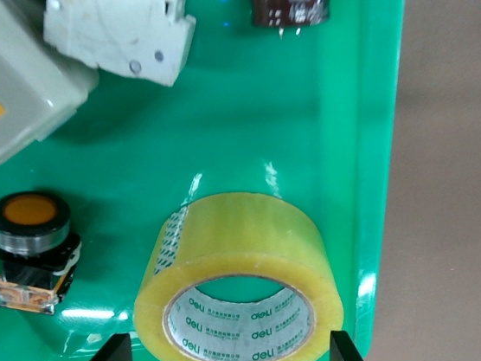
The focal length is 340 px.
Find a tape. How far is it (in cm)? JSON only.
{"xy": [234, 286], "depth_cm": 22.3}
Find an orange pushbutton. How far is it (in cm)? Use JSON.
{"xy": [28, 247], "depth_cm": 15.8}
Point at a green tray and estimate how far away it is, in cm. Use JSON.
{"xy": [320, 130], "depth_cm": 16.2}
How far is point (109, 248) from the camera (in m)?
0.198
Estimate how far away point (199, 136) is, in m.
0.160
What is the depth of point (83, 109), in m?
0.150
